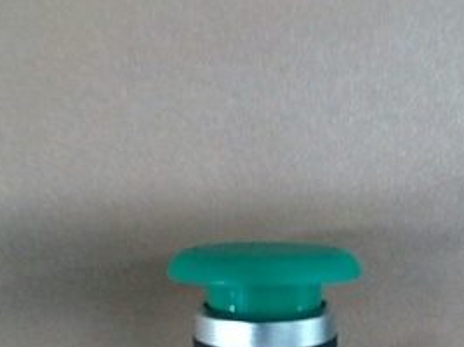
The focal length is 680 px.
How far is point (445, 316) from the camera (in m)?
0.173
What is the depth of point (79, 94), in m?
0.165
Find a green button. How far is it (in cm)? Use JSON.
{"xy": [259, 281], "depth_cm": 12.4}
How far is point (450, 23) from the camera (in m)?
0.165
